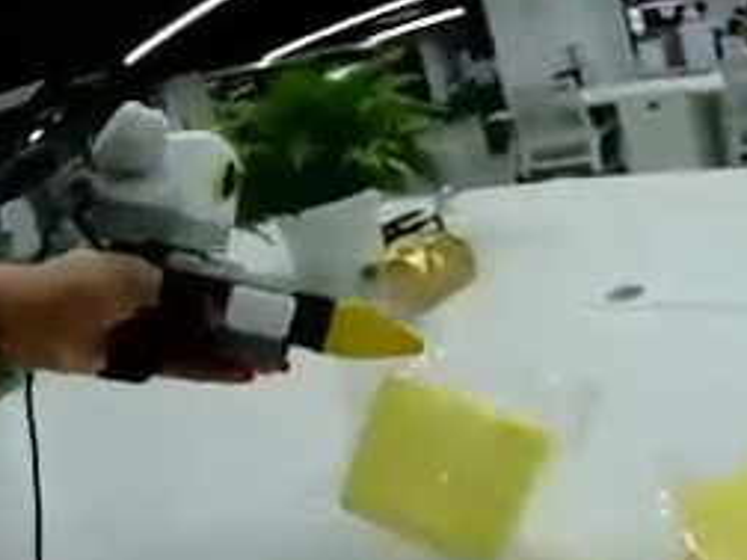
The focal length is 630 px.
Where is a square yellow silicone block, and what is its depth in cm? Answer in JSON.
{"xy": [449, 463], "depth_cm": 31.3}
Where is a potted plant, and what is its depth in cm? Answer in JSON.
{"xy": [330, 131], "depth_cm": 80.1}
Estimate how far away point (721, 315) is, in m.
0.54
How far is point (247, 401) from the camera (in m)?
0.63
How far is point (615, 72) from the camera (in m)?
5.02
